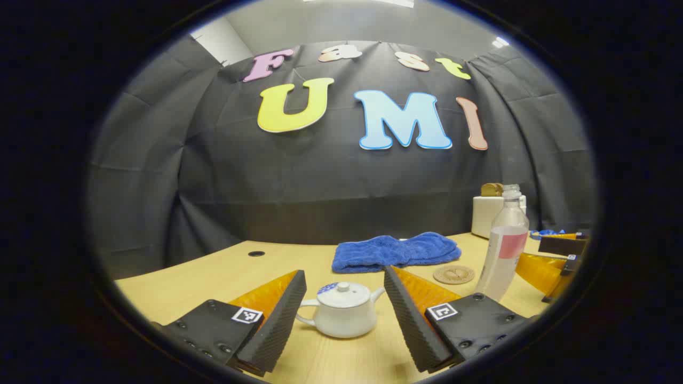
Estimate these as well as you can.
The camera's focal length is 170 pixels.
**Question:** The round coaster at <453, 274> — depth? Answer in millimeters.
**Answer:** 267 mm

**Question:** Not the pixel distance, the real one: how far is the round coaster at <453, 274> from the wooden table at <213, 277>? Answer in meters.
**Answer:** 0.542 m

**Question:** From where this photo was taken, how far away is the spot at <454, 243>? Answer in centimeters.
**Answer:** 38.1 cm

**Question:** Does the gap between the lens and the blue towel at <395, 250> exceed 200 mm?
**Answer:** yes

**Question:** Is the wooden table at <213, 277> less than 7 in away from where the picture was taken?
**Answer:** no

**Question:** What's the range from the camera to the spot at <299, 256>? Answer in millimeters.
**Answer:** 488 mm

